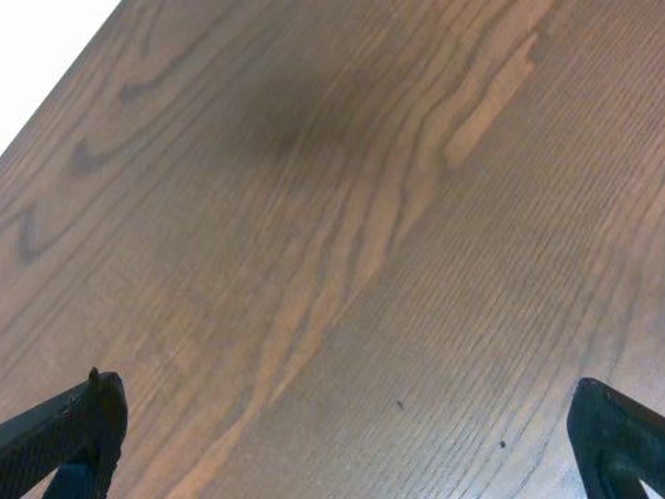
The spot at pixel column 334, row 264 is how far from the camera?

It's roughly 0.344 m from the lens.

Is the spot at pixel column 549, row 309 set back farther from the camera than the spot at pixel column 119, row 265?

no

From this vantage point, how far off is the spot at pixel column 381, row 377?

That's 0.324 m.

What's the camera's distance to the spot at pixel column 535, row 348?

Depth: 0.303 m.

Could you estimate how far the spot at pixel column 268, row 226 is from the camera?

Depth: 0.361 m.

How much distance separates the camera from the spot at pixel column 330, row 330?

That's 0.337 m.

